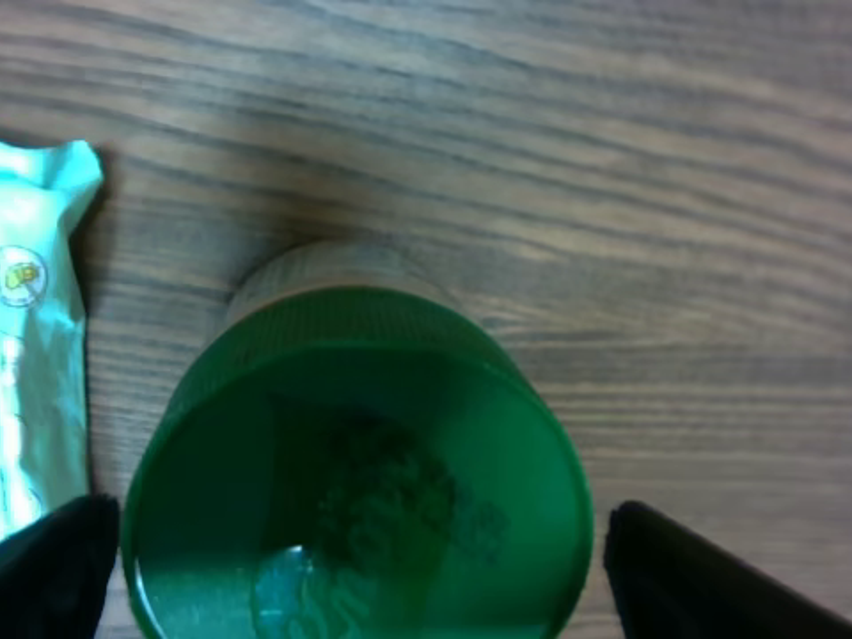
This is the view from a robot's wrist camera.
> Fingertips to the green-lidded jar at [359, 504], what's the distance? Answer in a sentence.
From the end effector fingertips to the green-lidded jar at [359, 504] it is 2.0 centimeters.
